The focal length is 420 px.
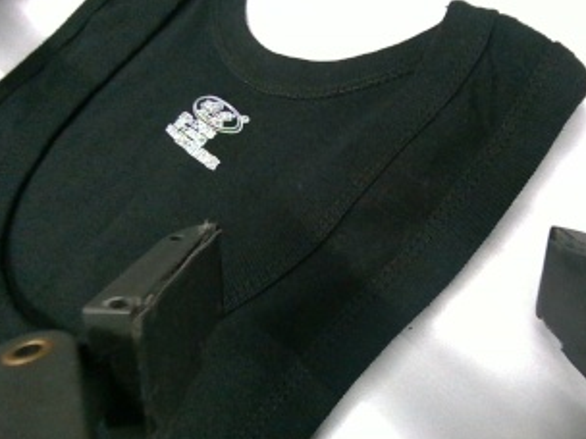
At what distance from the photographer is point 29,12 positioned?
0.23 metres

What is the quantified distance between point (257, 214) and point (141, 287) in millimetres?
65

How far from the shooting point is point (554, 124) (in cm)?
10.9

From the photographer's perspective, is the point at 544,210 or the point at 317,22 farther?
the point at 317,22

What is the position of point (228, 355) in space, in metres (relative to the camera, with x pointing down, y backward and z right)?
(0.038, -0.120, -0.018)

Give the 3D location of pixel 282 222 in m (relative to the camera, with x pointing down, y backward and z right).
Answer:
(0.001, -0.129, -0.003)

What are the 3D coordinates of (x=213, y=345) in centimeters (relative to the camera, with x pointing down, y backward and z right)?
(3.6, -12.2, -2.2)

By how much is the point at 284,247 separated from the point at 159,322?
60mm

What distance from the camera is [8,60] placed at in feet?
0.71

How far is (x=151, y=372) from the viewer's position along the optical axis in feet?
0.22

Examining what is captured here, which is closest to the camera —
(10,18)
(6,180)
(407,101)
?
(407,101)

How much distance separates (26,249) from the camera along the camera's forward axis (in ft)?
0.53

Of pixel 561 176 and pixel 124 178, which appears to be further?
pixel 124 178

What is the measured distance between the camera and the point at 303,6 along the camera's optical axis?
6.50 inches

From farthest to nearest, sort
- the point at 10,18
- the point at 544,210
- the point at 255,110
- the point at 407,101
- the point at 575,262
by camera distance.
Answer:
1. the point at 10,18
2. the point at 255,110
3. the point at 407,101
4. the point at 544,210
5. the point at 575,262

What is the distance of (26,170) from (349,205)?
5.34 inches

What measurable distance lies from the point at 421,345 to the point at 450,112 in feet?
0.23

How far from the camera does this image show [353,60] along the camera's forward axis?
14.3 centimetres

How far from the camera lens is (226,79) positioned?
160 mm

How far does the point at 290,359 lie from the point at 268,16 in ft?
0.43

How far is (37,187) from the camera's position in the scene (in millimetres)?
173

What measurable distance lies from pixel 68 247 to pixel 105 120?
5.3 centimetres

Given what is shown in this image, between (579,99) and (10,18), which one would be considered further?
(10,18)
